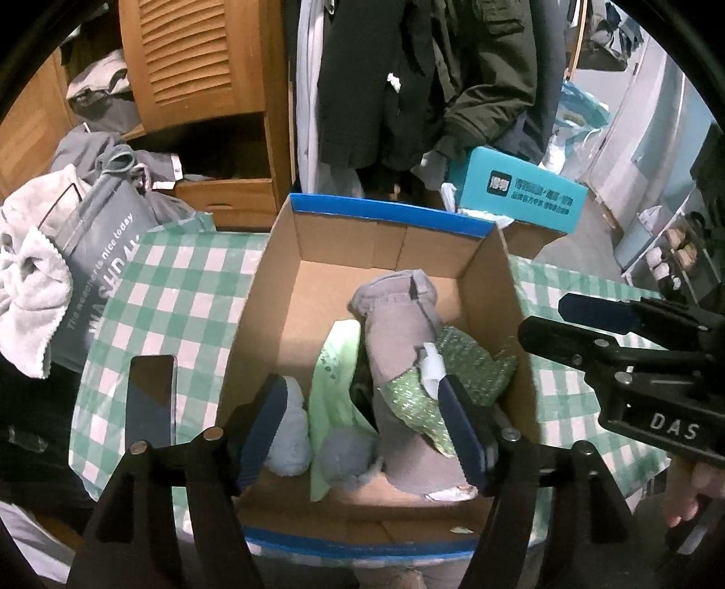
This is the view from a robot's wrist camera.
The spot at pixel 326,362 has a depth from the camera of 285 millimeters.
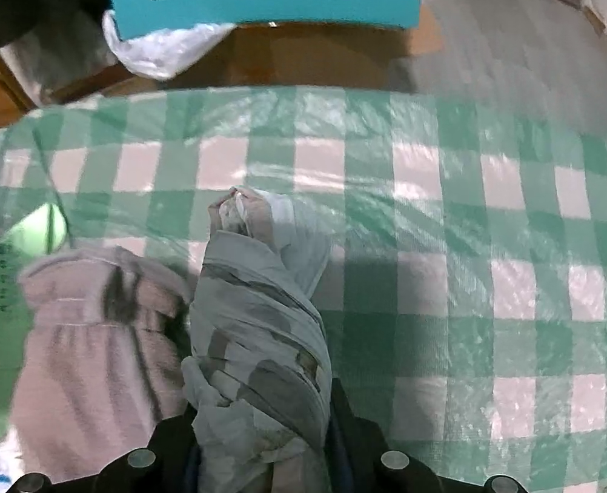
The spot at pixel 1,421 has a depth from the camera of 159 millimeters.
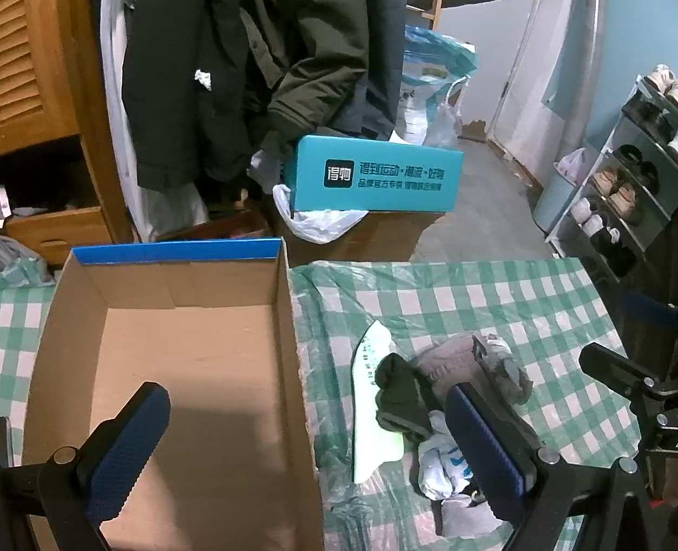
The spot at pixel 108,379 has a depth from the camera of 286 millimeters.
